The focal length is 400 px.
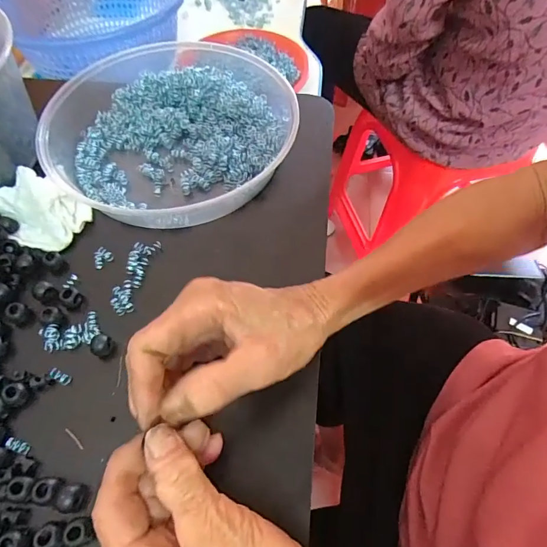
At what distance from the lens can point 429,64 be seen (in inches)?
25.72

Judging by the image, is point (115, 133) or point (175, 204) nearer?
point (175, 204)

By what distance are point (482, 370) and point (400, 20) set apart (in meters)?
0.471

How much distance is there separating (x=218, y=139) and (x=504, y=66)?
41.4 centimetres

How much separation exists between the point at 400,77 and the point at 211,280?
0.623 meters

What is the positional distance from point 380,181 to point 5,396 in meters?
1.442

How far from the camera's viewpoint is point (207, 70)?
0.418 meters

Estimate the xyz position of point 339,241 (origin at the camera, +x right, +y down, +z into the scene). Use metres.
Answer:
(0.214, -0.104, 1.290)

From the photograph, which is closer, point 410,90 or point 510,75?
point 510,75

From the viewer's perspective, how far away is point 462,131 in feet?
2.169

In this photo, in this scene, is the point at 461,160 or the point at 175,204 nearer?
the point at 175,204

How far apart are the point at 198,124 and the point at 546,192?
0.307 meters

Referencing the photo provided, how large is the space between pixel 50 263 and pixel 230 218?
0.488ft

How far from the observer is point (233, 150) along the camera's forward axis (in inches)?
14.68

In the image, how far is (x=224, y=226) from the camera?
0.344 m

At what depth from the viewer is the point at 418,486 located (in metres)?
0.351

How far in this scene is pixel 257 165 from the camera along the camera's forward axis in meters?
0.365

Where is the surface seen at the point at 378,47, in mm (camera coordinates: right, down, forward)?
(171, -367, 645)

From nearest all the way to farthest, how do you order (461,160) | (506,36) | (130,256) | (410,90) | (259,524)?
(259,524) < (130,256) < (506,36) < (410,90) < (461,160)

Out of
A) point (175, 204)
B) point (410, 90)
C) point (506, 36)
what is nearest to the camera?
point (175, 204)

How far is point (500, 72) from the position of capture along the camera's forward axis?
54.4 cm

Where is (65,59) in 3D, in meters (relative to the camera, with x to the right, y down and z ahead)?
(-0.278, -0.285, 0.530)

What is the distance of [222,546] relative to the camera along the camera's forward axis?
16.6 cm
